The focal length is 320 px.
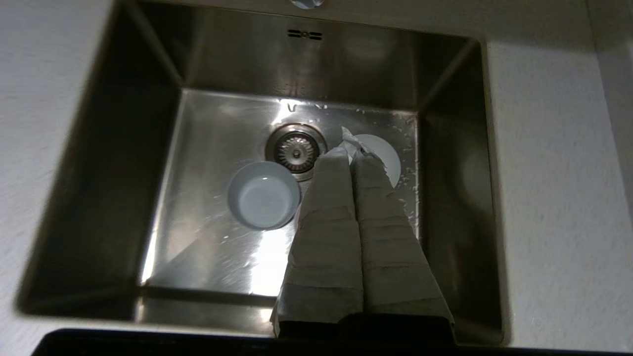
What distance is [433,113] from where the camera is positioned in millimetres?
582

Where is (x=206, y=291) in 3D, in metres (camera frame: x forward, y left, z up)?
(0.523, 0.184, -0.186)

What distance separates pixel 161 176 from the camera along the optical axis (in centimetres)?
57.5

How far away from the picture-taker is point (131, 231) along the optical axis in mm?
498

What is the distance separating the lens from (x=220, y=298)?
51.7cm

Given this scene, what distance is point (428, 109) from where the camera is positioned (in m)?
0.601

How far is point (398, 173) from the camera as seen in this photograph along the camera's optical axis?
598 mm

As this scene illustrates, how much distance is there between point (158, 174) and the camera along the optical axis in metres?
0.564

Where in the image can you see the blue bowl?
(264, 195)

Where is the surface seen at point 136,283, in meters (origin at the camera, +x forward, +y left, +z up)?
(0.516, 0.297, -0.170)

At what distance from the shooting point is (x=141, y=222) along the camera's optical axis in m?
0.526

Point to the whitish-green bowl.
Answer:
(385, 156)
